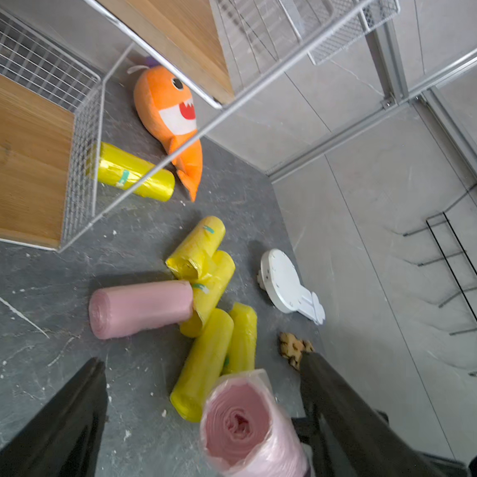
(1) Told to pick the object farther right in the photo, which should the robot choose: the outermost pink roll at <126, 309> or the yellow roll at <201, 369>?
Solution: the yellow roll
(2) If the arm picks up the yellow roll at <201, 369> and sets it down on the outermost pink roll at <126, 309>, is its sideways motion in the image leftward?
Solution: yes
